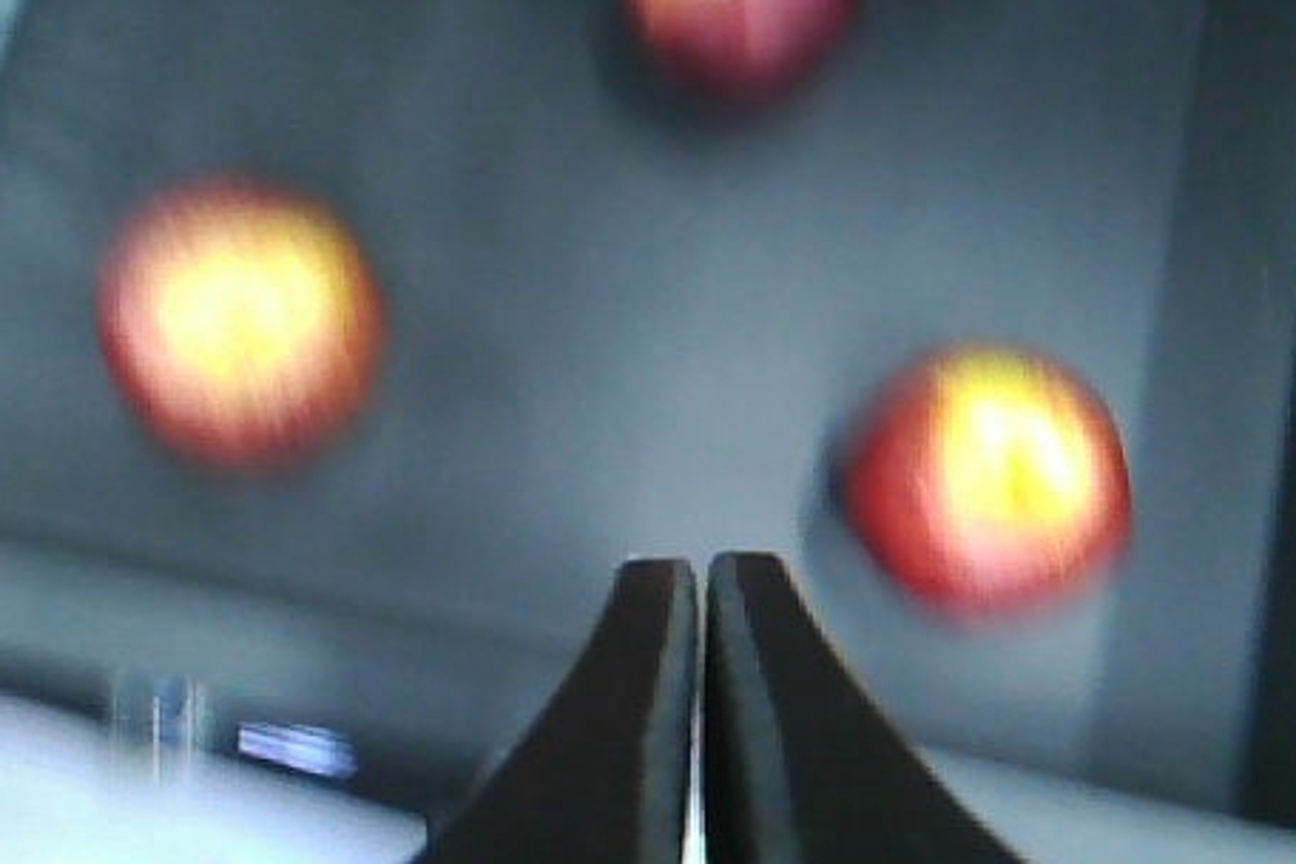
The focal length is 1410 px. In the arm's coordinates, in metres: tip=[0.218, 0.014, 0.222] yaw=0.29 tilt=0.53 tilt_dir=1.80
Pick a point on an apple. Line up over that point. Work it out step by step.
Apple: at (987, 470)
Going straight down, the gripper lands at: (641, 570)
Error right in the image ≈ 0.088 m
Error up in the image ≈ 0.029 m
Image right, in the arm's axes = (cos(yaw), sin(yaw)) = (cos(0.29), sin(0.29)) = (0.958, 0.286)
Image up, in the arm's axes = (-sin(yaw), cos(yaw)) = (-0.286, 0.958)
Move = error right · image right + error up · image up = 0.088 · (0.958, 0.286) + 0.029 · (-0.286, 0.958) = (0.076, 0.053) m
Goal = tip + move = (0.218, 0.014) + (0.076, 0.053) = (0.294, 0.067) m
Distance to move = √(0.076² + 0.053²) = 0.093 m
Lined up to begin with (within 0.02 m)? 0.093 ≥ 0.02, so no
